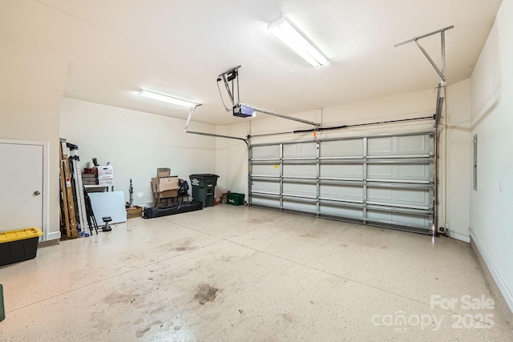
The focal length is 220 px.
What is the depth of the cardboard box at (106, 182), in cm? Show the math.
Endpoints: (98, 181), (114, 181)
Actual size ≈ 35.7 cm
Size in the image = 114 - 98 = 16 px
Distance = focal length * actual size / size in the image = 220 * 35.7 / 16 = 490.9 cm
